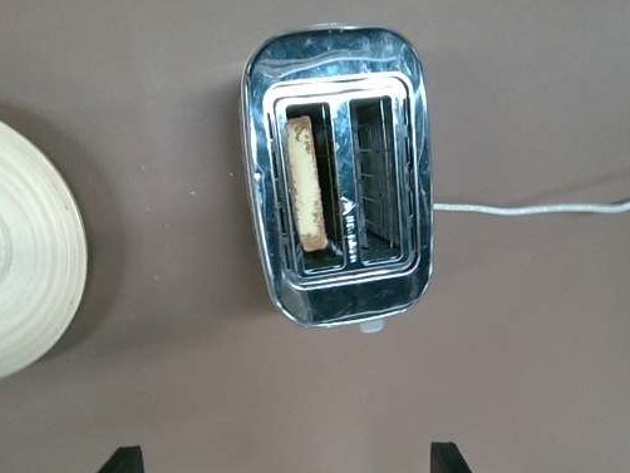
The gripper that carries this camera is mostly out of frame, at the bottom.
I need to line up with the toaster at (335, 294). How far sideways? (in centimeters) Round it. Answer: Looks like 3 cm to the right.
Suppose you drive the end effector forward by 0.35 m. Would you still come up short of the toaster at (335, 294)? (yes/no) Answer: No.
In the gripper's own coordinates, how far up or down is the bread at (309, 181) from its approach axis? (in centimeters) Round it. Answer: Move 11 cm up.
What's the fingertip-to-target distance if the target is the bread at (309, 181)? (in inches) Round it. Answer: Distance is 11 in.
